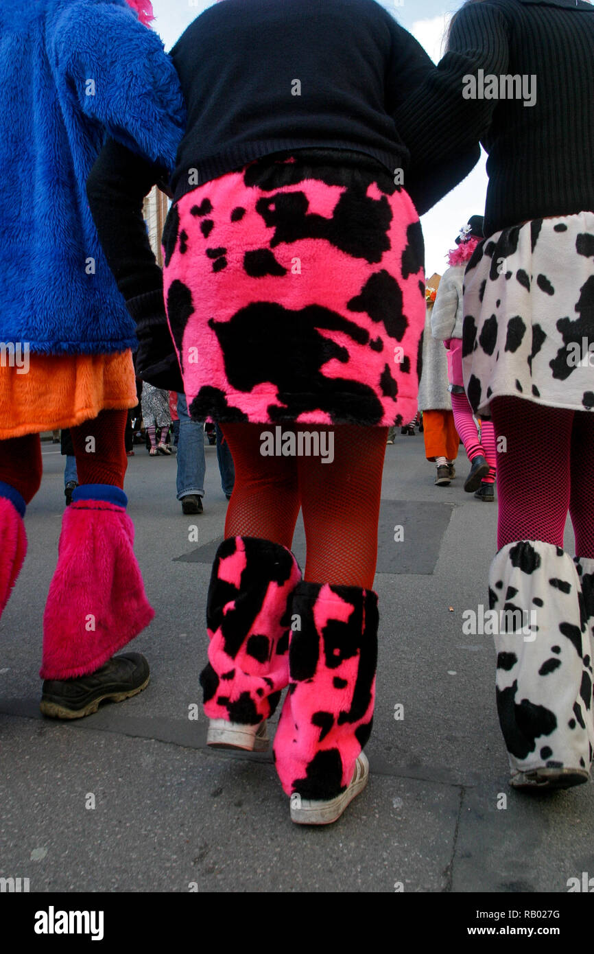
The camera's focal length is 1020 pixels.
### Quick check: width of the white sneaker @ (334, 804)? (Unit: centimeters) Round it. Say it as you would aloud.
Nine centimetres.

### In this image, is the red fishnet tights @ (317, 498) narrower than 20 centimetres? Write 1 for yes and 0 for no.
0

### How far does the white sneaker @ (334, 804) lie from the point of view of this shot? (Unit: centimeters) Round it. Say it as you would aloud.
One hundred seventy-seven centimetres.

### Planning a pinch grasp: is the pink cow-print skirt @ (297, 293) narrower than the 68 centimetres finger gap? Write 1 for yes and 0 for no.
1

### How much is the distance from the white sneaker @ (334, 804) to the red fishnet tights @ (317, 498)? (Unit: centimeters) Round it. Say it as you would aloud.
Fifty-four centimetres.

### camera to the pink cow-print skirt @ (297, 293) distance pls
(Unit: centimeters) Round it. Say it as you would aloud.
One hundred sixty-nine centimetres.

